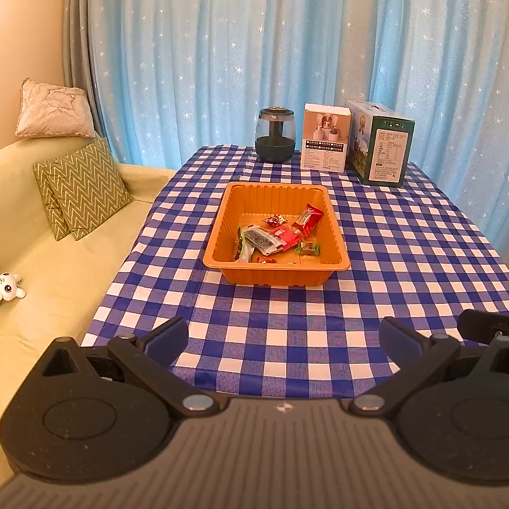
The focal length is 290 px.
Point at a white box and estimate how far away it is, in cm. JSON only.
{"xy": [325, 124], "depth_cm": 77.3}
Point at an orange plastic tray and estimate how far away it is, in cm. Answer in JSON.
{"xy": [247, 202], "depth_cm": 62.7}
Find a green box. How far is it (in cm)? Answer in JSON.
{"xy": [379, 145], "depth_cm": 72.3}
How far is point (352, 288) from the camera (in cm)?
47.6
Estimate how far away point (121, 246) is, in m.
1.044
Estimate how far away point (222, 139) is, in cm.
121.6
